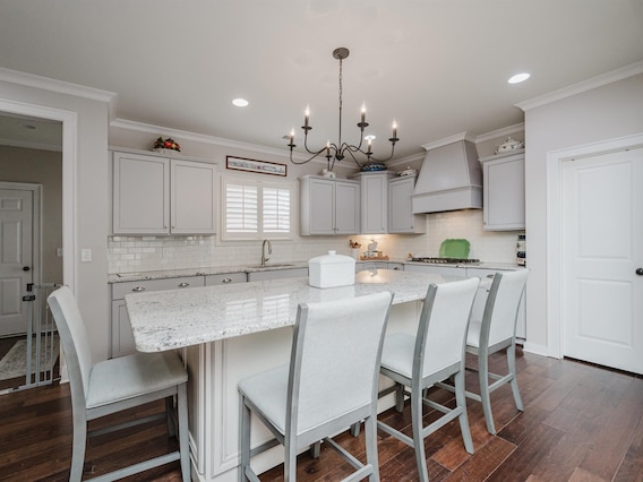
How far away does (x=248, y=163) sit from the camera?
4585 millimetres

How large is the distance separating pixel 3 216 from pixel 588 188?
22.2 feet

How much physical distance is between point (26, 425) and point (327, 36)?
3.33 m

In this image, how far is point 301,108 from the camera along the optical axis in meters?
3.38

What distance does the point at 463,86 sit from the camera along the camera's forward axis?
299 cm

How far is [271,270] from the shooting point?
13.6 feet

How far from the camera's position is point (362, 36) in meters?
2.20

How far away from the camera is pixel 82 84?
2739 millimetres

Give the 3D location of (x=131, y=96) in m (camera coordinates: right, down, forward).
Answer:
(-1.85, -1.40, 3.03)

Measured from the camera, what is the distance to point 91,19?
6.51 ft

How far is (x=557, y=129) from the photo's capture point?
128 inches

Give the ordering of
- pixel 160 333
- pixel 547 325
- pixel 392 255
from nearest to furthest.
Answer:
pixel 160 333
pixel 547 325
pixel 392 255

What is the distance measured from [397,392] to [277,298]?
49.6 inches

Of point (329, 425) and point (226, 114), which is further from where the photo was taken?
point (226, 114)

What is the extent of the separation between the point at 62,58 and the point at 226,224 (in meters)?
2.43

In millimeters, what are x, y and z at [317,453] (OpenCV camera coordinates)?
(-26, 1181, 1771)

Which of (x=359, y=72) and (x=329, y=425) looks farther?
(x=359, y=72)

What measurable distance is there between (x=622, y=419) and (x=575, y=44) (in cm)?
264

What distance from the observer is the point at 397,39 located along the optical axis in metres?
2.25

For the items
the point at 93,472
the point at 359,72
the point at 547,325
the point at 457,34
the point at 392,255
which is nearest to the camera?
the point at 93,472

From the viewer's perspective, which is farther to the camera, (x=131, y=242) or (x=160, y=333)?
(x=131, y=242)

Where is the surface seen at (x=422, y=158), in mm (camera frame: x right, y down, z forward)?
(1604, -1306, 5147)

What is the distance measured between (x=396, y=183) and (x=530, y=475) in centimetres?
414
